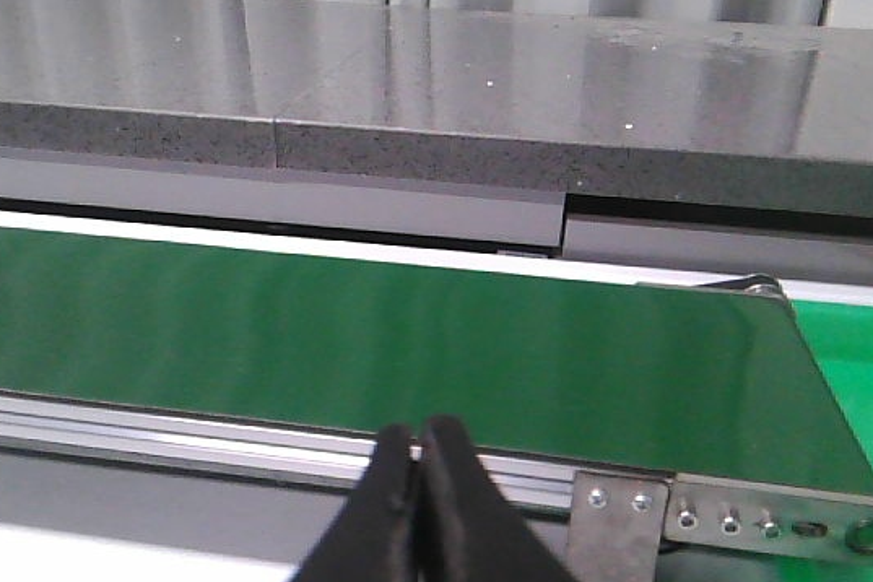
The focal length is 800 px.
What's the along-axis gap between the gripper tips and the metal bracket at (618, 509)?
148 millimeters
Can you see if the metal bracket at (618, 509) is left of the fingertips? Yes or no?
no
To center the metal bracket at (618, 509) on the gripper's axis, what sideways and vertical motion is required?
right: 72 millimeters, down: 117 millimeters
